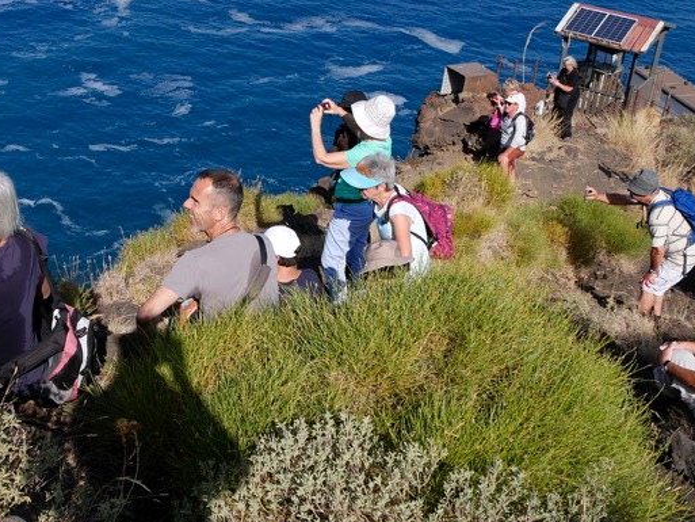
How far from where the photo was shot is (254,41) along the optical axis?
4365 centimetres

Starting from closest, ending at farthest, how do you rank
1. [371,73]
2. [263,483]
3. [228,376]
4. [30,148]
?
[263,483]
[228,376]
[30,148]
[371,73]

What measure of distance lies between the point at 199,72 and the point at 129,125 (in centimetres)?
625

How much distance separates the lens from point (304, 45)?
43.6 meters

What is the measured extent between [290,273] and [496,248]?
4.78 meters

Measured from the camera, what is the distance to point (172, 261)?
989 centimetres

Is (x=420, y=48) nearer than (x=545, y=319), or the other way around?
(x=545, y=319)

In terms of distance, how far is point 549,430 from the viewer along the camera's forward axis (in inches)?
176

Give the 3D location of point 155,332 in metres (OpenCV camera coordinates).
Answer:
(-1.22, 0.46, 4.96)

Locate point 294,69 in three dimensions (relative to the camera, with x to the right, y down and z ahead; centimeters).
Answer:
(-273, -989, 4048)

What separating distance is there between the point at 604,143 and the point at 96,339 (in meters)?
13.9

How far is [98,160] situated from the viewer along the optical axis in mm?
32437

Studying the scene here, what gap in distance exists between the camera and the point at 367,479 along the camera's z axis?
13.3 ft

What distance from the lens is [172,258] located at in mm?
10062

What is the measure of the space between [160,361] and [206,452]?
0.81 m

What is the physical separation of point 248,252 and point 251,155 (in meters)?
28.8

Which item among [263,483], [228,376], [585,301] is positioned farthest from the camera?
[585,301]

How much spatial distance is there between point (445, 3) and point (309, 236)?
43.6 metres

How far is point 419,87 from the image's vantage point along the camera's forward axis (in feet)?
131

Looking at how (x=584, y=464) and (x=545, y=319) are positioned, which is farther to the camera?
(x=545, y=319)

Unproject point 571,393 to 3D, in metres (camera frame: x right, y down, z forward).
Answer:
(1.28, 0.76, 4.76)

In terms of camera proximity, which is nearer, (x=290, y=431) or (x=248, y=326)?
(x=290, y=431)

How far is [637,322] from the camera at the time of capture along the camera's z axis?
8526 millimetres
